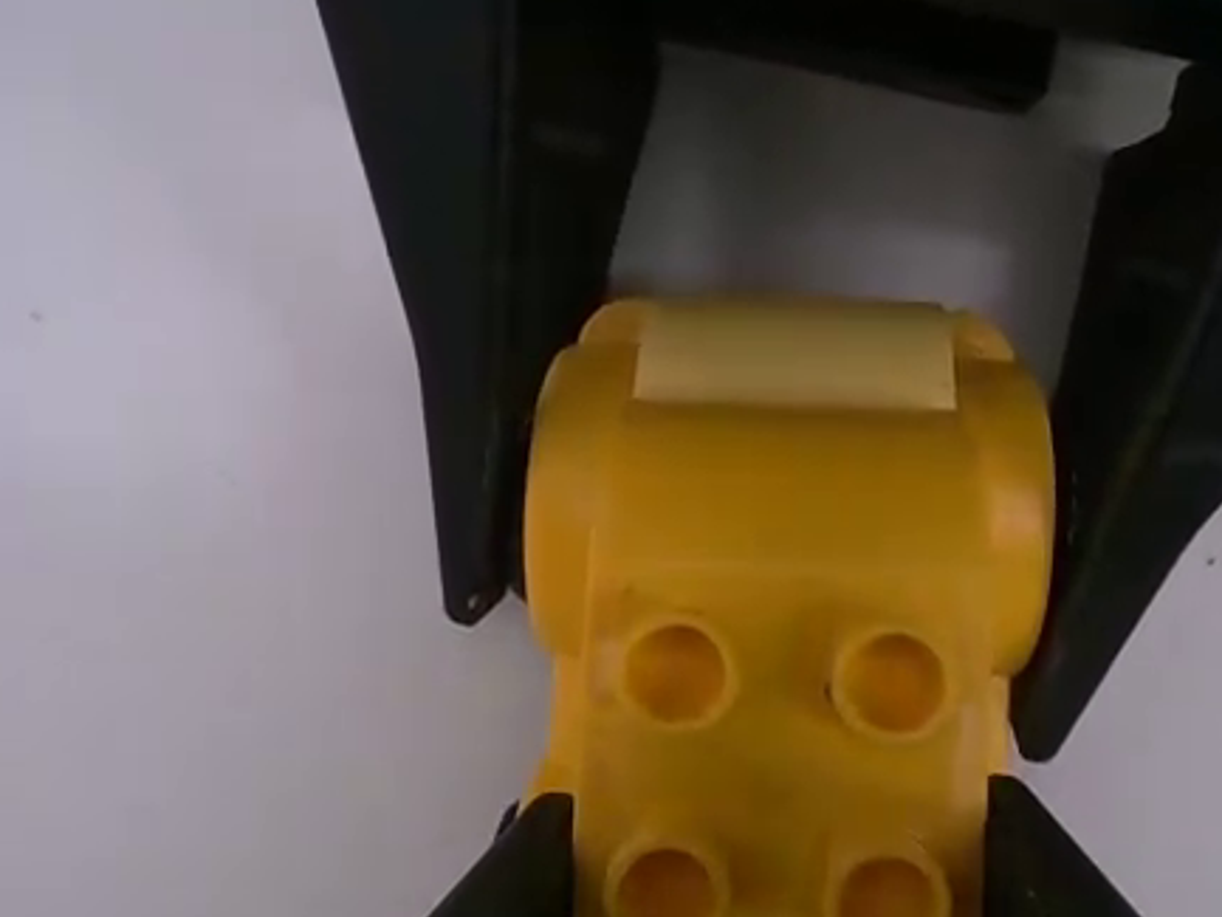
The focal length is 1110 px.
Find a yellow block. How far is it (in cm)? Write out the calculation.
Position in the image: (788, 500)
Endpoints: (554, 705), (1003, 705)
Apparent span = 1003 - 554 = 449 px
Physical span: about 3.9 cm
Depth = focal length * physical span / apparent span = 1110 * 3.9 / 449 = 9.6 cm
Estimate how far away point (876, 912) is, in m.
0.082
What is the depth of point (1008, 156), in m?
0.151
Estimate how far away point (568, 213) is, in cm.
11.8
